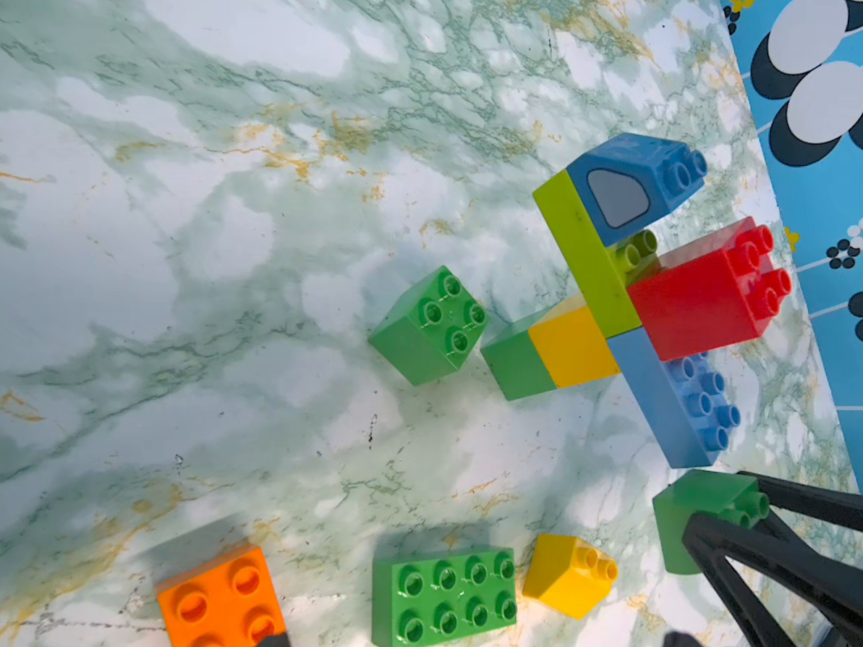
**Question:** Would the orange brick at [220, 609] have to shift right in the image to move horizontally toward the green brick at [442, 597]?
**Answer:** yes

**Question:** If the camera moved only as far as the yellow brick at [572, 576] is away, would it still fall short of the orange brick at [220, 609]?
**Answer:** no

**Question:** In the picture, is moving to the yellow brick at [572, 576] from the centre a move towards or away from the left edge?
**Answer:** away from

**Question:** If someone who confuses left with right were asked to point at the object on the right here, which would they point at, the green brick at [442, 597] or the yellow brick at [572, 576]?
**Answer:** the green brick

**Question:** If this photo were placed immediately to the left of another photo, would the orange brick at [220, 609] be closer to the join than to this photo's outer edge?
**Answer:** no

